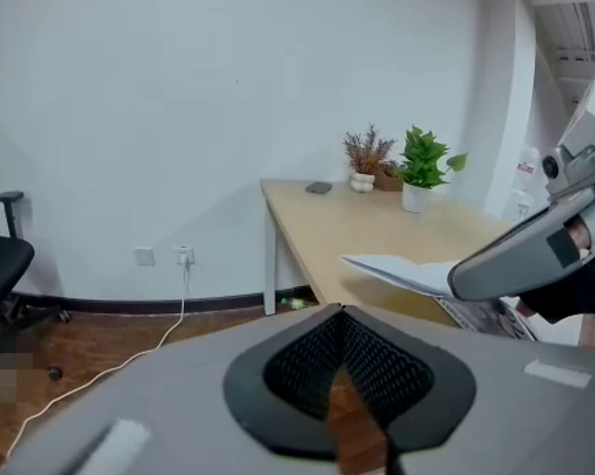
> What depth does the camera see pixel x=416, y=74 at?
80.2 cm.
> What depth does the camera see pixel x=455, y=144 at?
110.1 cm.
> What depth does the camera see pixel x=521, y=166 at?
120.6 cm.
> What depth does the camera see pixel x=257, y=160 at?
85.2 cm.
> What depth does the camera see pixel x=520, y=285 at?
7.1 cm.
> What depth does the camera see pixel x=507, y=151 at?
98.3 cm.
